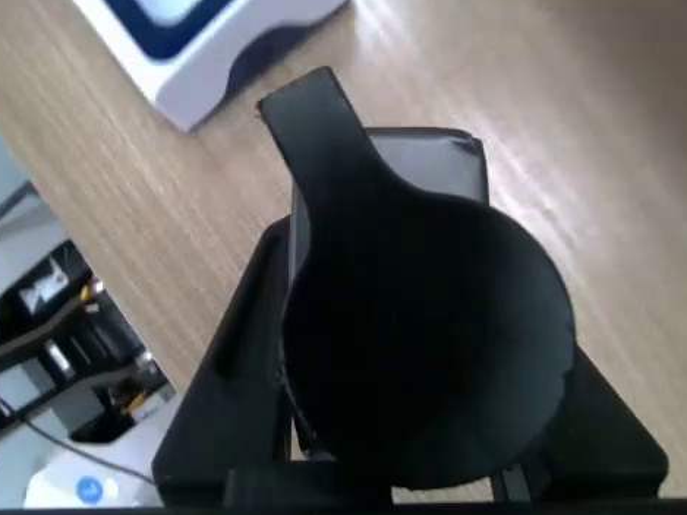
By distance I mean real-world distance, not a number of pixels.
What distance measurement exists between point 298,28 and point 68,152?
11.7cm

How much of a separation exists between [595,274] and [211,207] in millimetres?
164

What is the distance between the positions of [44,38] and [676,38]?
0.270 metres

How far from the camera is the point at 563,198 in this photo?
199 millimetres

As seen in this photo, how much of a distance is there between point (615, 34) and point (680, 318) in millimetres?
119

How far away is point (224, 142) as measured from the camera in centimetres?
20.7

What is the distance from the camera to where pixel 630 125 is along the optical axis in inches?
7.77

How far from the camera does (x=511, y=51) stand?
7.85 inches

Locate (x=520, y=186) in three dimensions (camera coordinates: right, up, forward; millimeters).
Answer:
(73, 30, 200)

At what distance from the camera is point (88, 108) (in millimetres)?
210

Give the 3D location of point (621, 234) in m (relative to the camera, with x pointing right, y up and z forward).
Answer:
(0.113, 0.009, 0.198)

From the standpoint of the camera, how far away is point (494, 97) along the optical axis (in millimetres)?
200

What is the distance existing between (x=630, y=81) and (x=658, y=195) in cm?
4.8

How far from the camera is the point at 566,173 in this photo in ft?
0.653

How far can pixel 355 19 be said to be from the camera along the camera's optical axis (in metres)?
0.203

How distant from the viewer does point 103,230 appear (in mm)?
211

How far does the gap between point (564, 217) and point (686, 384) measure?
0.084 meters

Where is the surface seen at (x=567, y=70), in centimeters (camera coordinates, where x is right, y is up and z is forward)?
(9.2, 7.7, 19.8)
